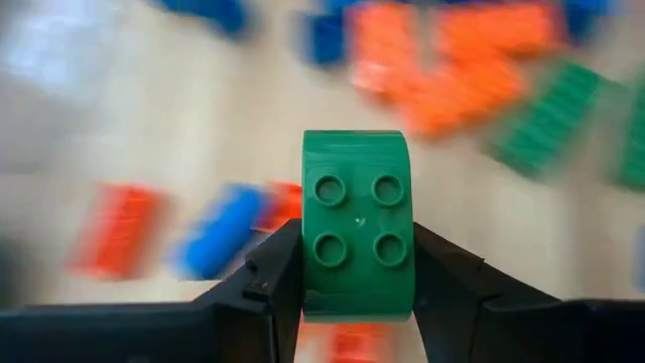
Prompt: How far away does the green block at (359, 224) sit from the point where this was shot, in inches? Use a full sentence.
Response: In camera coordinates, the green block at (359, 224) has a depth of 3.6 in.

Prompt: The spot at pixel (408, 177) or the spot at pixel (138, 269): which one is nearer the camera? Use a full sentence.
Response: Between the spot at pixel (408, 177) and the spot at pixel (138, 269), the lens is nearest to the spot at pixel (408, 177).

Prompt: Is it the case that the spot at pixel (420, 17) is closer to the camera than the spot at pixel (9, 213)? (Y/N)
Response: Y.

Prompt: Camera distance of the spot at pixel (0, 108), in inches? Use a full sentence.
Response: From the viewpoint of this photo, the spot at pixel (0, 108) is 12.5 in away.

Prompt: I need the actual distance from the green block at (359, 224) to the spot at pixel (420, 17), not the on-screen one. I need it in inches. Use a full sentence.
Response: The distance separating the green block at (359, 224) and the spot at pixel (420, 17) is roughly 8.1 in.

Prompt: how far between the spot at pixel (408, 177) and the spot at pixel (101, 84)
I need it in inches. Use a full sentence.
Response: A string stretched from the spot at pixel (408, 177) to the spot at pixel (101, 84) would measure 12.5 in.

Prompt: Determine the distance from the spot at pixel (9, 213) to the spot at pixel (138, 269). I need it in inches. Use a full sentence.
Response: A string stretched from the spot at pixel (9, 213) to the spot at pixel (138, 269) would measure 5.8 in.

